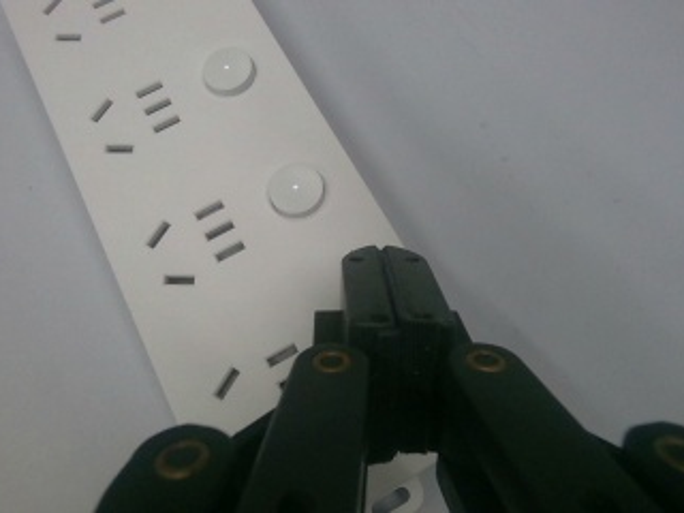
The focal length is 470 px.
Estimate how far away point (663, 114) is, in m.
0.16
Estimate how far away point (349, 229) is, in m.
0.12
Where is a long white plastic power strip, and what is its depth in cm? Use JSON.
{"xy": [165, 182], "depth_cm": 12.2}
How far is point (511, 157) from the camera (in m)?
0.16
